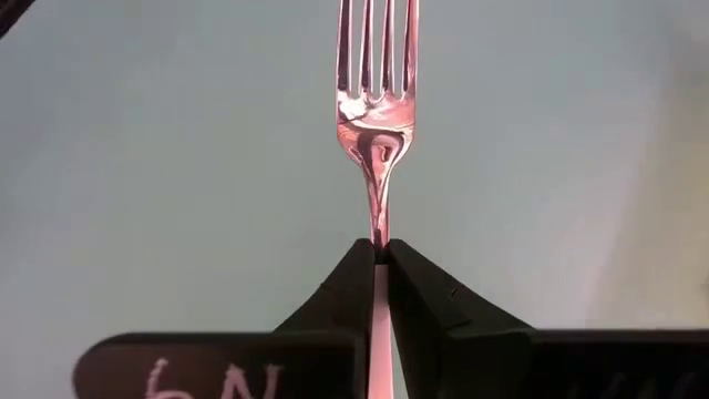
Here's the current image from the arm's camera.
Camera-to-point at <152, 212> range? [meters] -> about 0.195 m
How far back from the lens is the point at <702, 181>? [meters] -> about 0.272 m
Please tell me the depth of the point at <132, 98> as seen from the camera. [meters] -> about 0.202 m
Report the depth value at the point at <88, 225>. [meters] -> about 0.188 m
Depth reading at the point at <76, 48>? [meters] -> about 0.200 m
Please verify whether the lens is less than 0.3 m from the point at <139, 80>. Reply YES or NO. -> YES
